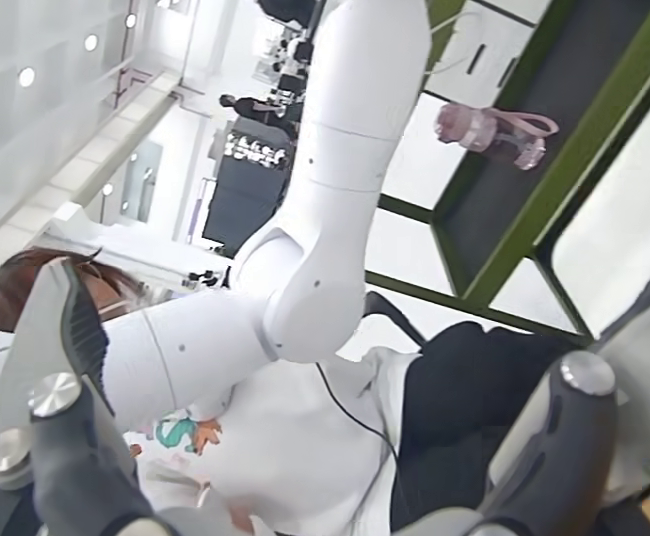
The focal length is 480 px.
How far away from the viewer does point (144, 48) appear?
21.583ft

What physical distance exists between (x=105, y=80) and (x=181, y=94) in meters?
0.981

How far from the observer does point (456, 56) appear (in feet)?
5.059

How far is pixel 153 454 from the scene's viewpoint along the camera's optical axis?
0.758 metres

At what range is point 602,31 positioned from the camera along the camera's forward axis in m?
0.709

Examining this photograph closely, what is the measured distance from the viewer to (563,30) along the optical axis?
2.672 ft

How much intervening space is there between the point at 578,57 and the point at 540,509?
0.896m

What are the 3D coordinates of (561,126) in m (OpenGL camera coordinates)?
(0.401, 0.243, -0.779)

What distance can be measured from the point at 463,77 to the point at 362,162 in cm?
141.2

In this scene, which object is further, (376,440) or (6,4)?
(6,4)

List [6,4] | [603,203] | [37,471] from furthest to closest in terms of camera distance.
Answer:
[6,4] → [603,203] → [37,471]

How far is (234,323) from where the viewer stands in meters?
0.411

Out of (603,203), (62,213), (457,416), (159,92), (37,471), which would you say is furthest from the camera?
(159,92)

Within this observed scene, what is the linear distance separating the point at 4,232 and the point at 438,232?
5.609 meters

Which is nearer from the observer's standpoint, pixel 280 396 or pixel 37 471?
pixel 37 471

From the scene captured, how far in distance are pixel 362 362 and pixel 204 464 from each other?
330mm

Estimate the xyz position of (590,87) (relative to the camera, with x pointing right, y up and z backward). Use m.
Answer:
(0.423, 0.289, -0.718)

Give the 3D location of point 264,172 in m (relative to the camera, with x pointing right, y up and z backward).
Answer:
(-0.739, 1.130, -5.497)

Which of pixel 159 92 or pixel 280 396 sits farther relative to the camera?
pixel 159 92

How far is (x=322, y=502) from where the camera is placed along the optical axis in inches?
29.06

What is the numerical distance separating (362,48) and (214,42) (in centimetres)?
710.1

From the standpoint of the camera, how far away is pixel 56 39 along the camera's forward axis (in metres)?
5.304

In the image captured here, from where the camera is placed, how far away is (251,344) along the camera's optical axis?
0.416 metres
